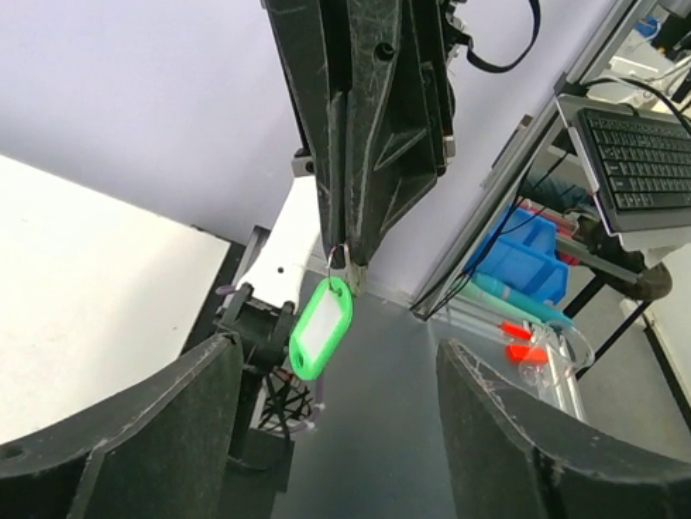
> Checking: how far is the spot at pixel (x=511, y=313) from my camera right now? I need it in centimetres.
That's 99.8 cm.
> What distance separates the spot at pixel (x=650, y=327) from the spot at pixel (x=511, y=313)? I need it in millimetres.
2230 mm or so.
